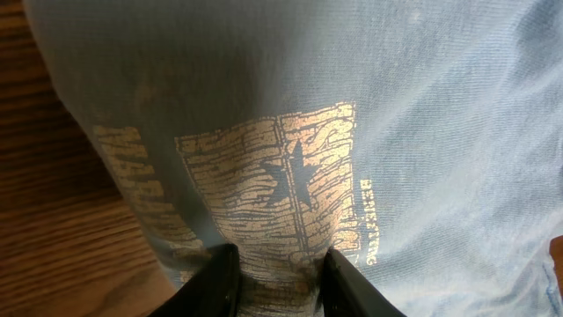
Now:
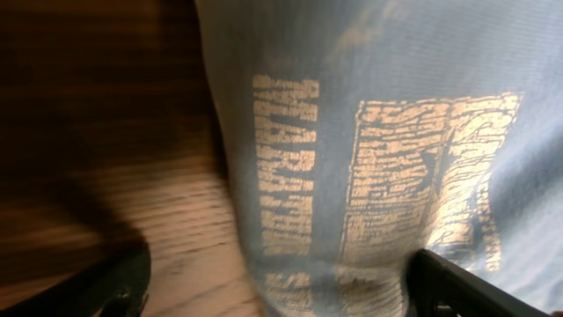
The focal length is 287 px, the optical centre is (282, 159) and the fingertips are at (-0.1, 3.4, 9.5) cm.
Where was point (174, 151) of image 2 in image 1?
[102, 180]
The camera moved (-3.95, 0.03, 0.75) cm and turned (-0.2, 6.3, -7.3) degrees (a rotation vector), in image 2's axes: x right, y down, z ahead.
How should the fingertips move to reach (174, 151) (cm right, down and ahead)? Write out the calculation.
In image 1: (102, 180)
Lens distortion: small
Corrected for the turn = (102, 180) rotated by (0.2, -6.3, 7.3) degrees = (53, 154)
Shift in x = 53 − 174 = -121 px
Pixels from centre = 53 − 282 = -229 px
Depth = (focal length × move right − pixels from centre × move ahead) / shift = (287 × (-3.95) − (-229) × 0.75) / (-121) = (-1133.65 − (-171.75)) / (-121) = -961.9 / (-121) = 7.9 cm
Right of the camera = (x − centre x) × depth / focal length = (174 − 282) × 7.9 / 287 = -3.0 cm
Down from the camera = (y − centre y) × depth / focal length = (151 − 159) × 7.9 / 287 = -0.2 cm
Offset = (right, down, depth) − fingertips = (-3.0, -0.2, 7.9) − (-0.1, 3.4, 9.5) = (-2.9, -3.6, -1.6) cm
If I closed now, would that point be between the fingertips? no
